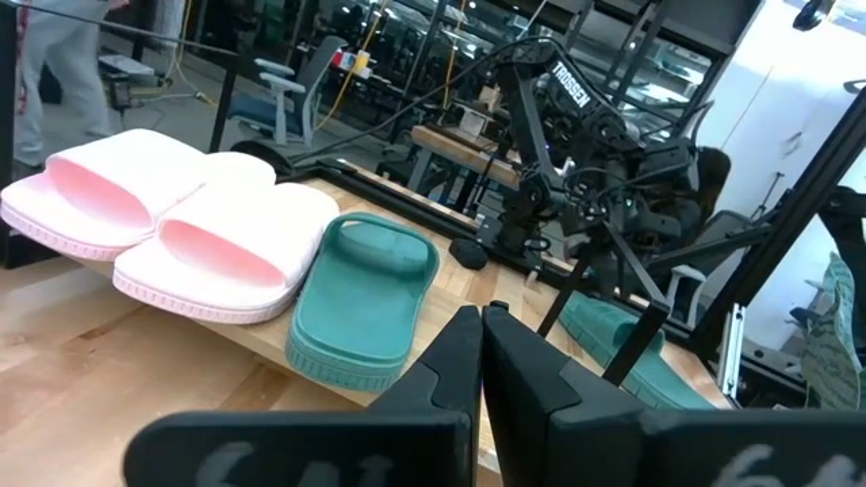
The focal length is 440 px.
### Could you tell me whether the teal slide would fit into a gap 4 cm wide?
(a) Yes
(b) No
(b) No

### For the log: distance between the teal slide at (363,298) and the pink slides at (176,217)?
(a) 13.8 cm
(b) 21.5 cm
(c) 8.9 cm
(a) 13.8 cm

